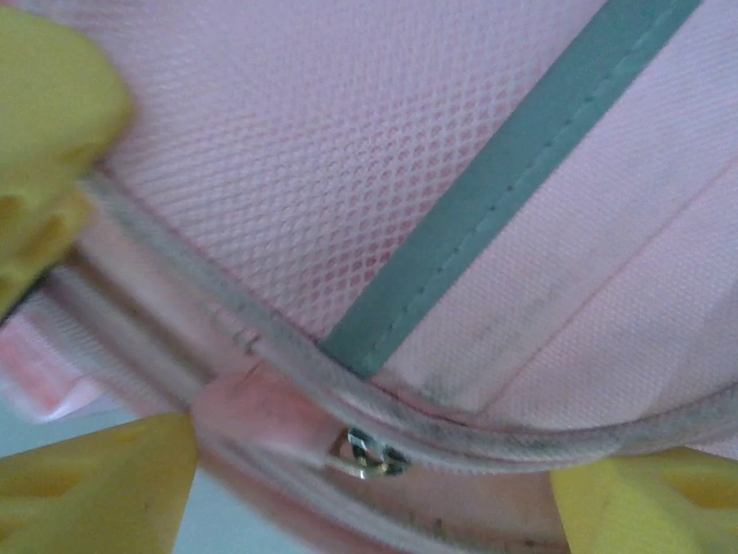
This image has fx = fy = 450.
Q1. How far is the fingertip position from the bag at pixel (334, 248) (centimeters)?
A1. 4.2

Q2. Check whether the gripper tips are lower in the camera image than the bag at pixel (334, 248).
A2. yes

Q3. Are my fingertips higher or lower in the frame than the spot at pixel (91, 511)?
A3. higher

